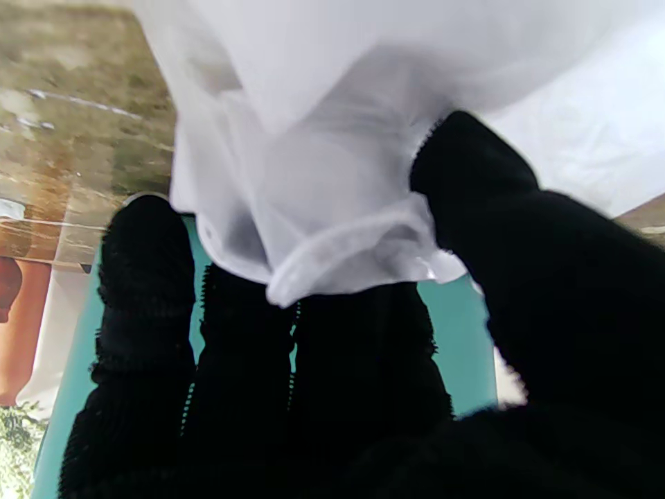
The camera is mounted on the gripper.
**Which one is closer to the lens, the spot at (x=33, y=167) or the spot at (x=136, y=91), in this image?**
the spot at (x=136, y=91)

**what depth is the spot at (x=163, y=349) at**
0.098 metres

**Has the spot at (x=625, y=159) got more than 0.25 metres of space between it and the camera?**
no

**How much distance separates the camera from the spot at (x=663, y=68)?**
0.074 metres

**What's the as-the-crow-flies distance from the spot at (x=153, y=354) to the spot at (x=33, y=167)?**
0.100 metres

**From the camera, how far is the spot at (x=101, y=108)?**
0.098 metres

